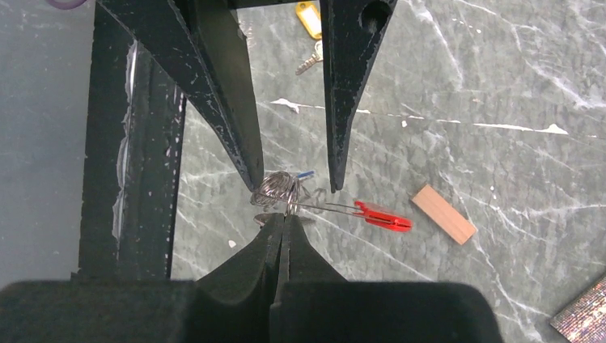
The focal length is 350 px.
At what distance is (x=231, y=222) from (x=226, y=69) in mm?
320

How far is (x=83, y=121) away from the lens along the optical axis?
421 millimetres

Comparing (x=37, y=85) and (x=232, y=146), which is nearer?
(x=232, y=146)

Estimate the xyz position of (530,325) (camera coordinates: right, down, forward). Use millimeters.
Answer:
(260, 176, 398)

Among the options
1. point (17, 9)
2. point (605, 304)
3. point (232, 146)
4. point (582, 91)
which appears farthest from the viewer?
point (17, 9)

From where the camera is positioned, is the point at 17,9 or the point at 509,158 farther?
the point at 17,9

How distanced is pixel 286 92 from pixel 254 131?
0.884 feet

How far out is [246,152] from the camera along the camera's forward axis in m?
0.136

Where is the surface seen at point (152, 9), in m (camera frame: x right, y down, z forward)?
(-0.038, -0.041, 0.087)

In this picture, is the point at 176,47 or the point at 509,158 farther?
the point at 509,158

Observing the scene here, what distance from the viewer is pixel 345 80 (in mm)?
108

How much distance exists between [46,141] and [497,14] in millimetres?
548

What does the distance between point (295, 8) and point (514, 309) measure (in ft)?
1.392

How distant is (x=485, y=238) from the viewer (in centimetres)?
39.8

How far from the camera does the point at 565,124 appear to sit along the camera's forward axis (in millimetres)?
387

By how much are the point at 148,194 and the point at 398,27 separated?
0.351 meters

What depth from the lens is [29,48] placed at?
423mm

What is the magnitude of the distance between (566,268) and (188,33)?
466mm

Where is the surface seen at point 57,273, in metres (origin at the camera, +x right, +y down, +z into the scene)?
(-0.311, 0.128, 0.433)

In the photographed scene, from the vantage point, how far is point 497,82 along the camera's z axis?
0.390 metres

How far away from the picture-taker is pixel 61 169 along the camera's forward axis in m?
0.426

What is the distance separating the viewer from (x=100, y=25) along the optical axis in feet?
1.357

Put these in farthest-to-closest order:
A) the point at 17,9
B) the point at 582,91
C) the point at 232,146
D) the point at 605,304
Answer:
the point at 17,9 → the point at 582,91 → the point at 605,304 → the point at 232,146
